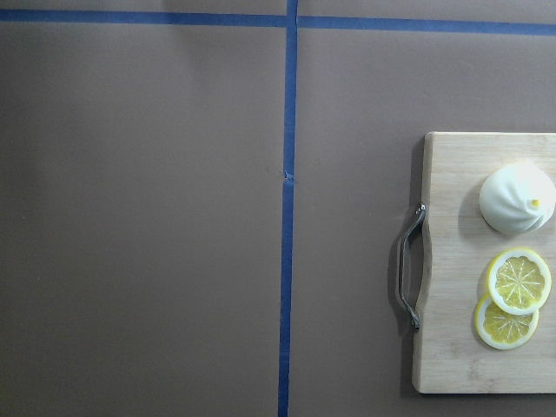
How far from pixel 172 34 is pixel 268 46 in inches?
3.28

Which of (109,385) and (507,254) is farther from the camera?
(109,385)

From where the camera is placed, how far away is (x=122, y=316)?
374 millimetres

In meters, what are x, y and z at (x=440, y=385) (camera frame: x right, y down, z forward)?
(0.150, 0.161, 0.373)

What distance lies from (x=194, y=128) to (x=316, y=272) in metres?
0.171

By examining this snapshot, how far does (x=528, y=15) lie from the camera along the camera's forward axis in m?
0.353

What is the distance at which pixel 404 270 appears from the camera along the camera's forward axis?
375 mm

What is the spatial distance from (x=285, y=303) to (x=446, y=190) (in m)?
0.177

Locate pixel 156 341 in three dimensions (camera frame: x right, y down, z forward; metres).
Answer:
(-0.113, 0.122, 0.377)

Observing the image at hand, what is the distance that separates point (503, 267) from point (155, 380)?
334 millimetres

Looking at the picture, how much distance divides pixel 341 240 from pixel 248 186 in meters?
0.099

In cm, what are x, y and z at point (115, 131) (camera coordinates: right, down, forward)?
(-14.4, -7.0, 35.7)

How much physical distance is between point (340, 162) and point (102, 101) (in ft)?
0.711

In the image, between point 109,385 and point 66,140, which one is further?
point 109,385

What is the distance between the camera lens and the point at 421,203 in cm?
36.1

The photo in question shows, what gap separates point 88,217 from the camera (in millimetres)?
364

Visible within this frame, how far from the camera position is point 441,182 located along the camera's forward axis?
355 millimetres

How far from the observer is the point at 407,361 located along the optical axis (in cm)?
38.3

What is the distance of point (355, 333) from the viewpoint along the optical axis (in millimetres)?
380

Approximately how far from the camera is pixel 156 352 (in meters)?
0.378
